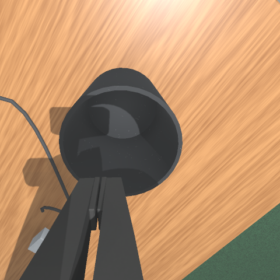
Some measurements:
camera-to-mug located at column 121, row 132 distance:
27 cm
distance camera to the spot at pixel column 264, row 124:
28 cm
measured depth of the spot at pixel column 256, row 14:
23 cm
the spot at pixel column 230, row 221 distance to camera:
35 cm
distance camera to the spot at pixel column 166, row 223:
34 cm
the spot at pixel column 21, row 270 camera distance:
37 cm
